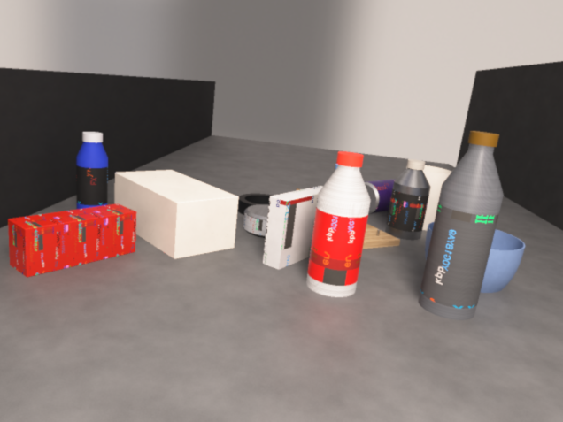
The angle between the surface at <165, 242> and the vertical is 0°.
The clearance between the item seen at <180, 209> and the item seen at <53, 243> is 1.3 in.
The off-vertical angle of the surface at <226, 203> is 1°.
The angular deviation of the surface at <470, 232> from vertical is 0°.
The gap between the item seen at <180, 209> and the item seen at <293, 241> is 2.6 in.
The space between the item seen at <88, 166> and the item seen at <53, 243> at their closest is 5.5 in.
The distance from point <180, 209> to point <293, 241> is 6.2 in.
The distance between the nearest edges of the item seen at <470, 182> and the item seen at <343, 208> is 3.0 in.
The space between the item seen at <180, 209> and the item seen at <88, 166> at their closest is 1.6 in.
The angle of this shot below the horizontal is 15°.
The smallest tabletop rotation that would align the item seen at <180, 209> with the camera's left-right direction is 47°.
